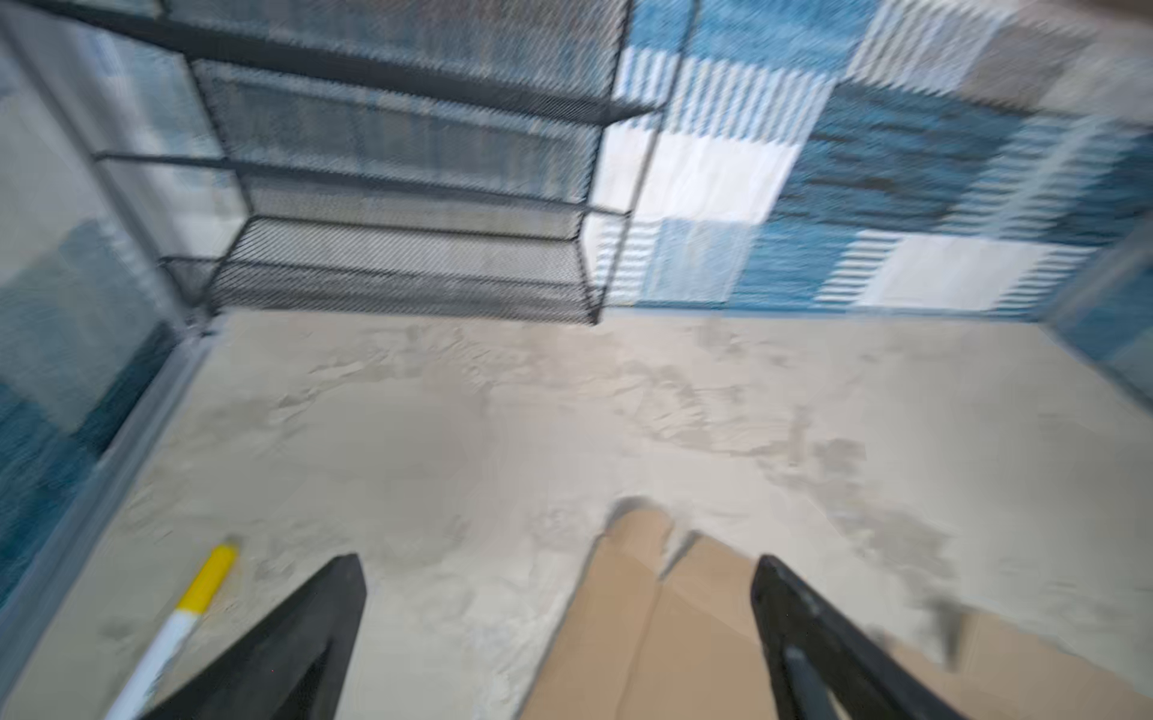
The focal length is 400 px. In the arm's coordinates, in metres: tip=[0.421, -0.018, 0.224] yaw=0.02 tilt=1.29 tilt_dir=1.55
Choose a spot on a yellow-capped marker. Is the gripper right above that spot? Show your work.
Yellow-capped marker: pixel (138, 691)
Spot straight below the gripper: (510, 716)
Gap right in the image ~ -0.199 m
Gap up in the image ~ 0.005 m
Image right, in the arm's axes = (cos(yaw), sin(yaw)) = (cos(0.02), sin(0.02)) = (1.000, 0.020)
Image up, in the arm's axes = (-sin(yaw), cos(yaw)) = (-0.020, 1.000)
Move = gap right * image right + gap up * image up = -0.199 * (1.000, 0.020) + 0.005 * (-0.020, 1.000) = (-0.199, 0.001) m
New position = tip + move = (0.421, -0.018) + (-0.199, 0.001) = (0.222, -0.017) m
Distance to move = sqrt((-0.199)**2 + 0.001**2) = 0.199 m
Lined up (within 0.02 m)? 0.199 >= 0.02, so no
